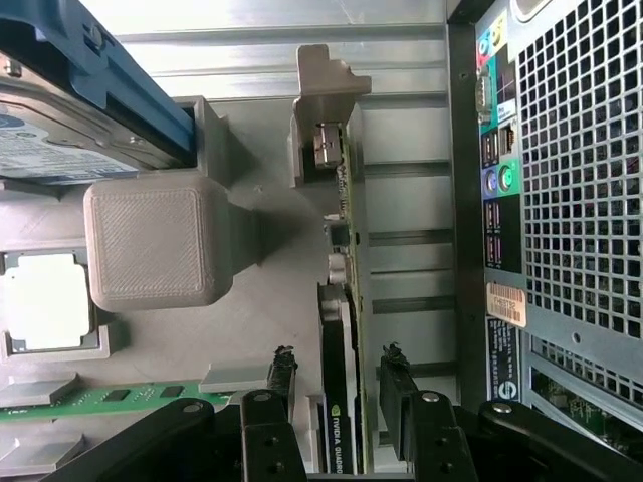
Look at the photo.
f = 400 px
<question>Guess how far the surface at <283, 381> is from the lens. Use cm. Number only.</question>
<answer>12.2</answer>
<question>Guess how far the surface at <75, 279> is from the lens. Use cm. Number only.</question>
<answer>20.4</answer>
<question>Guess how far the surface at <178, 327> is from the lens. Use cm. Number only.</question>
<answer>22.3</answer>
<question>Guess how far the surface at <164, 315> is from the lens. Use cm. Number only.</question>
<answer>22.2</answer>
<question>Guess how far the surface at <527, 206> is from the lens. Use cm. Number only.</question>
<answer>17.1</answer>
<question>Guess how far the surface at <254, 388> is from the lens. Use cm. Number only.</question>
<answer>20.3</answer>
